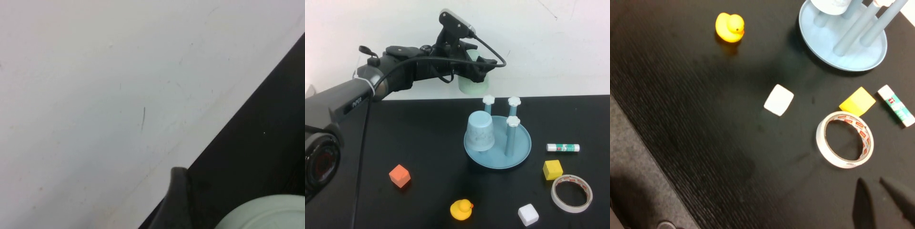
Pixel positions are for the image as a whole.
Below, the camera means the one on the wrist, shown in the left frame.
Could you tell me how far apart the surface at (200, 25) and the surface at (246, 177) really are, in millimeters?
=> About 231 millimeters.
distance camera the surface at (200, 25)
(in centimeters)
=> Estimated at 30.1 centimeters.
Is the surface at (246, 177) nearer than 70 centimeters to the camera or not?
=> yes
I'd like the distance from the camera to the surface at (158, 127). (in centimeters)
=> It's about 31.7 centimeters away.
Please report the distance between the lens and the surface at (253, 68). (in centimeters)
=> 48.3 centimeters from the camera.
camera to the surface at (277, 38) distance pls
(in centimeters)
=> Approximately 51.9 centimeters.
